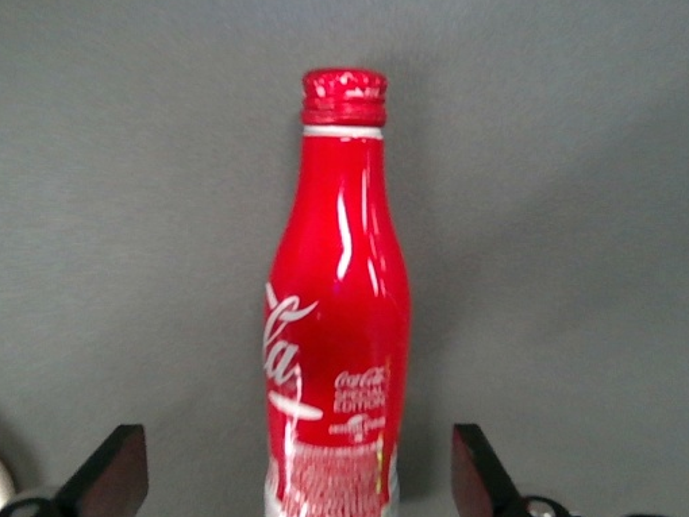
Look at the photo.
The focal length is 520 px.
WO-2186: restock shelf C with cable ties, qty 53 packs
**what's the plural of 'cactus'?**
Cacti or cactuses.

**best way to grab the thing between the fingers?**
Grip gently around the body, keep it upright.

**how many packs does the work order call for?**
53 packs

**Are the camera and the red cap located at (345, 99) less than 200 mm apart? Yes or no?**
yes

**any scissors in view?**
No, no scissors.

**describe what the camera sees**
A red Coca-Cola special edition bottle stands between two dark gripper fingers against a plain grey background.

